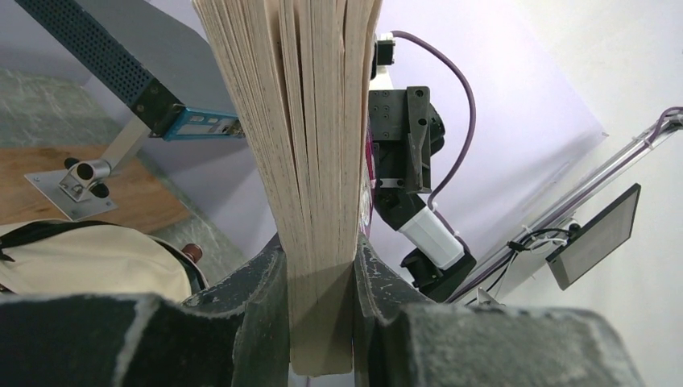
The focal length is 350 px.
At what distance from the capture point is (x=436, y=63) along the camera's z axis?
0.817 meters

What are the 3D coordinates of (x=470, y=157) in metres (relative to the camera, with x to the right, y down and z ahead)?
(0.320, -0.094, 0.852)

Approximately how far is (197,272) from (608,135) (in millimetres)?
986

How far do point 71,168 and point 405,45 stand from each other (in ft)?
2.335

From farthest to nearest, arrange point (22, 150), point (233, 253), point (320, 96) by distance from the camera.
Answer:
point (233, 253)
point (22, 150)
point (320, 96)

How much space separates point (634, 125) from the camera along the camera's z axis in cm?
86.0

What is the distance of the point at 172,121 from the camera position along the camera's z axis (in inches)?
13.41

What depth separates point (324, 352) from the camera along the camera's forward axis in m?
0.121

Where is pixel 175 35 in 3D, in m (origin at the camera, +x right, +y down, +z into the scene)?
(-0.262, -0.253, 0.547)

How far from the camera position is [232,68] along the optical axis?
0.087 metres

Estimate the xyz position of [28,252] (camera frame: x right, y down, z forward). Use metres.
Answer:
(-0.338, 0.062, 0.373)

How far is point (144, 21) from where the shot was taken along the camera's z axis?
468 mm

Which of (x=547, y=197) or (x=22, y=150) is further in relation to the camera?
(x=547, y=197)

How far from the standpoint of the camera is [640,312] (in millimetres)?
964

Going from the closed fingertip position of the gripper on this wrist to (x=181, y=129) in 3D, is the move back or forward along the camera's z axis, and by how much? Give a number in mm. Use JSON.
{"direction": "forward", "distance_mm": 210}

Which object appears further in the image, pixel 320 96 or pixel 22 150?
pixel 22 150

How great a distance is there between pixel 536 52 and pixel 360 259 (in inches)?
35.82

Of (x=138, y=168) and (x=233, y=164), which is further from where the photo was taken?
(x=233, y=164)

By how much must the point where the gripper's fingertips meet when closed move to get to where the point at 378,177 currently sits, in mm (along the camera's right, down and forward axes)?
(44, -36, 202)

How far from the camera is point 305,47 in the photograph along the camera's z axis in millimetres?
85

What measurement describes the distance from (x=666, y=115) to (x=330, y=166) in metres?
0.951

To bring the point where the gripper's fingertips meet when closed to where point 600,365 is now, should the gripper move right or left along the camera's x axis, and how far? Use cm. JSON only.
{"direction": "right", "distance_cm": 2.9}

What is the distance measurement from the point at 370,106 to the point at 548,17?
750mm

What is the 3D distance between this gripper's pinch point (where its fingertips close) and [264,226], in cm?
76.0

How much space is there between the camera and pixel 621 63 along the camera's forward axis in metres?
0.833

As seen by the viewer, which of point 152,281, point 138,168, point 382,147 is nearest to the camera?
point 382,147

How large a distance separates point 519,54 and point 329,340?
0.896 metres
